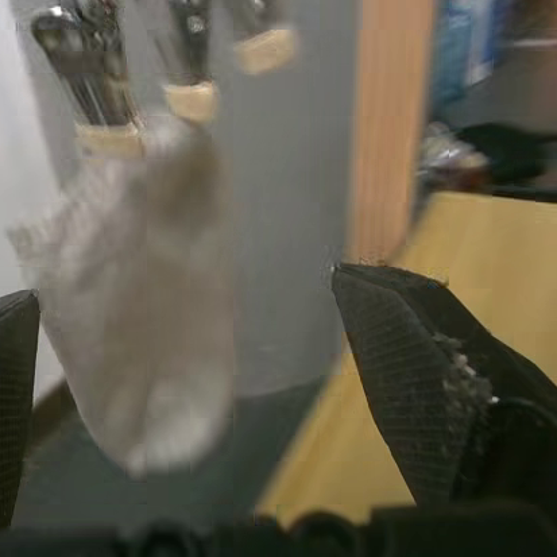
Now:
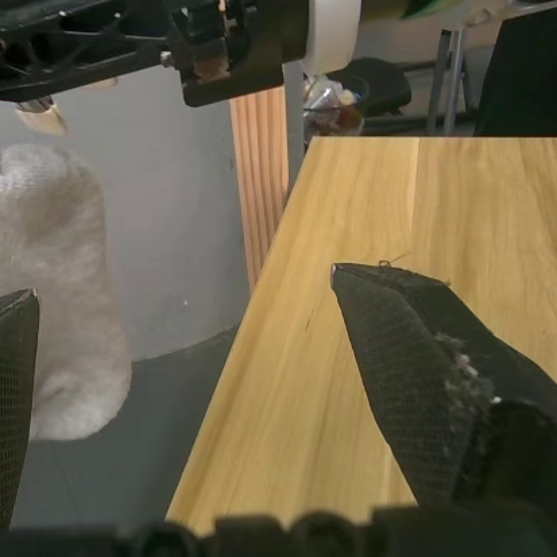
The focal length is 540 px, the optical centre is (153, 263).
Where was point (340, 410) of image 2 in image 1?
hidden
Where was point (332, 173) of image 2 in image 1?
[451, 229]
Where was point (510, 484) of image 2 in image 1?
on the gripper
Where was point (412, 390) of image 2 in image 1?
on the gripper
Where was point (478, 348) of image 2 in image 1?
on the gripper
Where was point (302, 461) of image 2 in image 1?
hidden
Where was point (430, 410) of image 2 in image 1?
on the gripper
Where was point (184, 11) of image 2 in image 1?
moved
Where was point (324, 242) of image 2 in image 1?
hidden
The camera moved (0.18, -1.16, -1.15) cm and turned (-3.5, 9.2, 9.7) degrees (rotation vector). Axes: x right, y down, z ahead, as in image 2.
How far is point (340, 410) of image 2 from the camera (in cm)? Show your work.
In image 1: hidden, so can't triangulate
Depth ≈ 34.6 cm
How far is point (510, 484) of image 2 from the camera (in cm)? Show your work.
In image 1: it moves with the camera, so can't triangulate
Depth ≈ 6.5 cm
